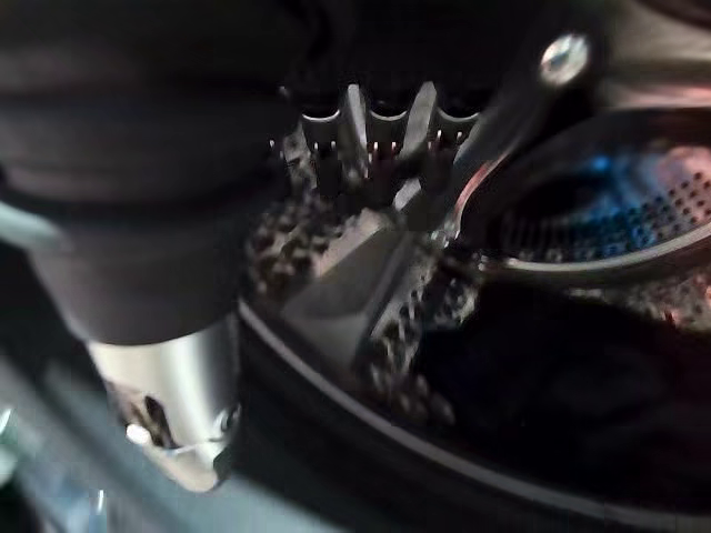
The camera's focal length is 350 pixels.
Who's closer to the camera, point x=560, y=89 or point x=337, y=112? Weighing point x=560, y=89 against point x=337, y=112 for camera distance, the nearer is point x=337, y=112.
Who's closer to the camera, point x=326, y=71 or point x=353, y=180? Weighing point x=326, y=71 against point x=353, y=180 for camera distance, the nearer is point x=326, y=71.
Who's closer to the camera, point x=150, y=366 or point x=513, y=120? Weighing point x=150, y=366 against point x=513, y=120 for camera distance, the nearer is point x=150, y=366.
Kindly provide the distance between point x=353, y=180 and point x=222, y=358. The actual distance between point x=353, y=180 and point x=222, y=358 is close to 79 millimeters.
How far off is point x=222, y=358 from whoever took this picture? In this image, the depth of point x=222, y=358 is roughly 74 millimeters.
